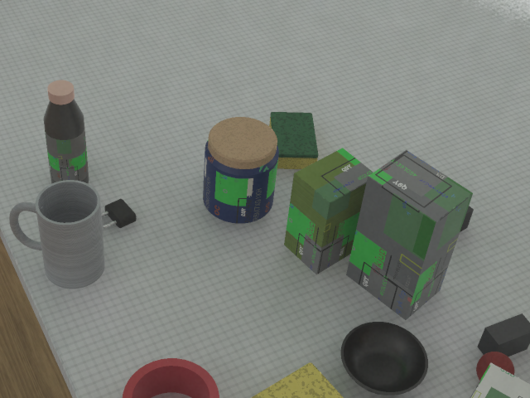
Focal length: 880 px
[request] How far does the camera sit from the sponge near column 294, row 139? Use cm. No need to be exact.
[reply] 118 centimetres
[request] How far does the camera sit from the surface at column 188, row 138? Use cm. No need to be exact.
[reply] 121 centimetres
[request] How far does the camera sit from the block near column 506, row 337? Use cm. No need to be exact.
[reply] 96 centimetres
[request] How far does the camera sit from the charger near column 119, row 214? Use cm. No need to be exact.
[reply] 107 centimetres
